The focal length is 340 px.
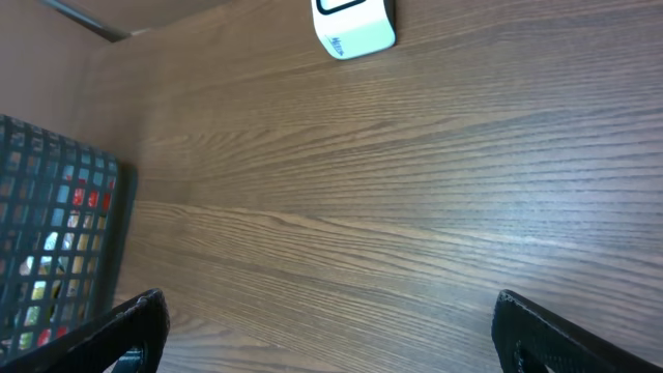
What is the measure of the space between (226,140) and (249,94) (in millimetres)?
80

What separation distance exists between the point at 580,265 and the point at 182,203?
53.1cm

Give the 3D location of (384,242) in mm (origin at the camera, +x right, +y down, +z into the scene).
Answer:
(62, 63, 368)

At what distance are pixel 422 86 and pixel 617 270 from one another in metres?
0.249

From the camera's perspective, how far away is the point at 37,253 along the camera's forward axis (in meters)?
0.488

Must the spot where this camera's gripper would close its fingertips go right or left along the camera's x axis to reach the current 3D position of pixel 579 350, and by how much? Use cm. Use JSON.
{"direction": "right", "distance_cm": 4.7}

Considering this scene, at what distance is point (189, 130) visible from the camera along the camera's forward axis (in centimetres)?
58.8

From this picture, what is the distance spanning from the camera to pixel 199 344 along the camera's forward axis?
475 mm

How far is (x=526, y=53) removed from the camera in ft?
1.096

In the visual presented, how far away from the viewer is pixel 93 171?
0.557m

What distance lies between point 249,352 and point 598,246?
395 millimetres

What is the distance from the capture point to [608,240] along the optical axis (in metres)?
0.273

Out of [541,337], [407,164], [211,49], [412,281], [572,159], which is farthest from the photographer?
[211,49]

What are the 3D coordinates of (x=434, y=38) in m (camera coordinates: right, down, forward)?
(0.123, -0.170, 0.388)

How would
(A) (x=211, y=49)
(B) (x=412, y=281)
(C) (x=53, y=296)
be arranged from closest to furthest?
(B) (x=412, y=281) < (C) (x=53, y=296) < (A) (x=211, y=49)

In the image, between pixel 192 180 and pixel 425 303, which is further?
pixel 192 180

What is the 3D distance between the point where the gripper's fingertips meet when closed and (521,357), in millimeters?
50

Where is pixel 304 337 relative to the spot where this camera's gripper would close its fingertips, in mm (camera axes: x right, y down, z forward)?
(-28, 144, 299)

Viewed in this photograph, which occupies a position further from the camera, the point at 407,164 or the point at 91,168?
the point at 91,168

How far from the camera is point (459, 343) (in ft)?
1.023

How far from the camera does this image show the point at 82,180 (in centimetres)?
54.0

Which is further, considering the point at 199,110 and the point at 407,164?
the point at 199,110

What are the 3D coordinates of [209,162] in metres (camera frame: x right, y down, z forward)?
(-0.192, -0.037, 0.542)

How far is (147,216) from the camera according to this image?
59.8 cm

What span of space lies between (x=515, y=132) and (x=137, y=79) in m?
0.736

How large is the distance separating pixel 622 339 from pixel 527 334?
267mm

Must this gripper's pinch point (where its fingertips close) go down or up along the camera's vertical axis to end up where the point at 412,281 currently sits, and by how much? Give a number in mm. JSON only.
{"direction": "down", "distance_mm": 64}
